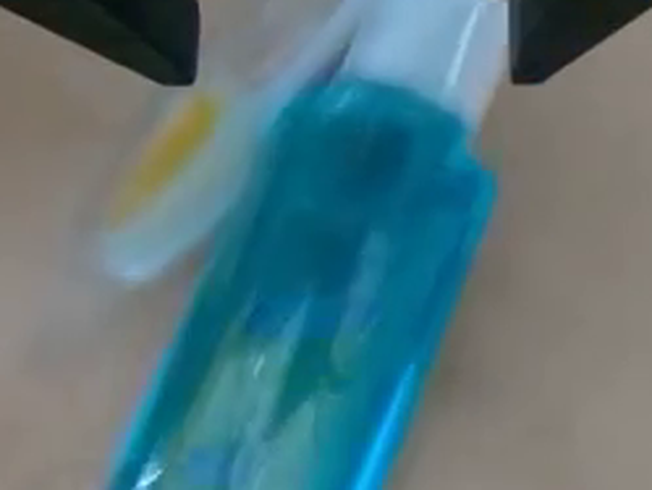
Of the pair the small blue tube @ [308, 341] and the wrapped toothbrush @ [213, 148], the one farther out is the wrapped toothbrush.
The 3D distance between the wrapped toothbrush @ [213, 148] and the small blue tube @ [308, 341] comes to 42 millimeters.
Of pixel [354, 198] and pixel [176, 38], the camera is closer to pixel [176, 38].
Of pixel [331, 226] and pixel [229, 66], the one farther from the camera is pixel [229, 66].
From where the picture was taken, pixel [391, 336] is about 127 millimeters away.
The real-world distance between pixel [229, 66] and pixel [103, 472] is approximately 72 millimeters.
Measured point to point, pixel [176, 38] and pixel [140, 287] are 59 millimeters apart.
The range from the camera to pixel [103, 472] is 144 millimeters.
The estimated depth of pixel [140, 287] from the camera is 150 millimeters.
